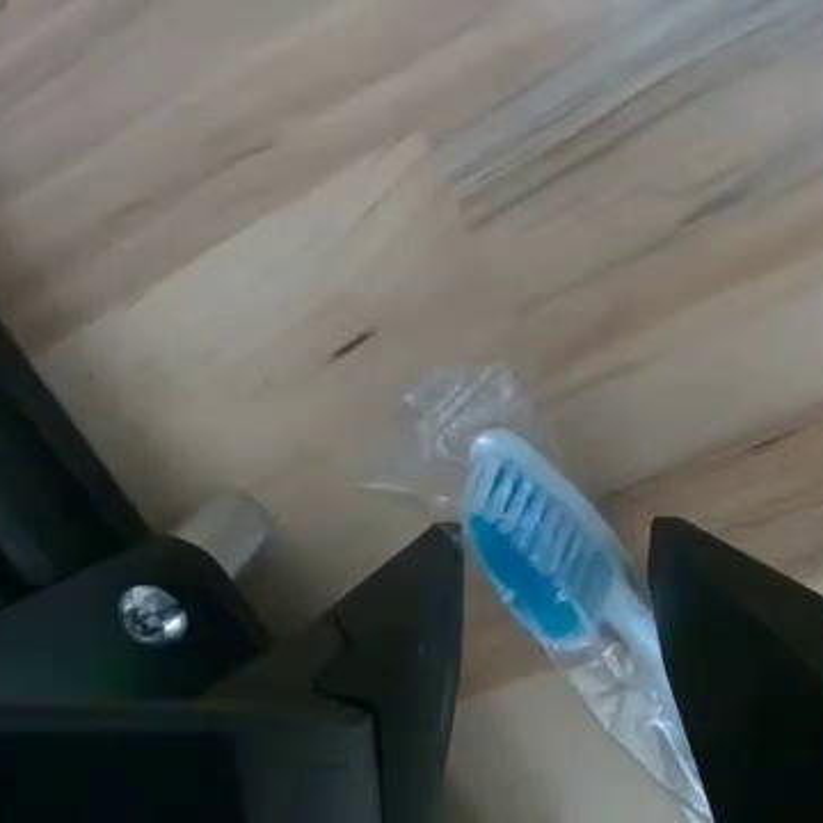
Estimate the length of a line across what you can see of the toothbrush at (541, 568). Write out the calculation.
Actual size ≈ 1.8 cm
Endpoints: (501, 593), (609, 528)
Size in the image = √((609 - 501)² + (593 - 528)²) = 126 px
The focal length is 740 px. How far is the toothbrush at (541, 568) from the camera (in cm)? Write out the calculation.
Depth = focal length · actual size / size in the image = 740 · 1.8 / 126 = 10.6 cm
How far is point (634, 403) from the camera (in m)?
0.105
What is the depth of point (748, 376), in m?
0.102
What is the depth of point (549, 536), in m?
0.105
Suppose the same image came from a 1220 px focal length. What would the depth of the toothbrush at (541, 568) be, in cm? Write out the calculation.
Depth = focal length · actual size / size in the image = 1220 · 1.8 / 126 = 17.4 cm
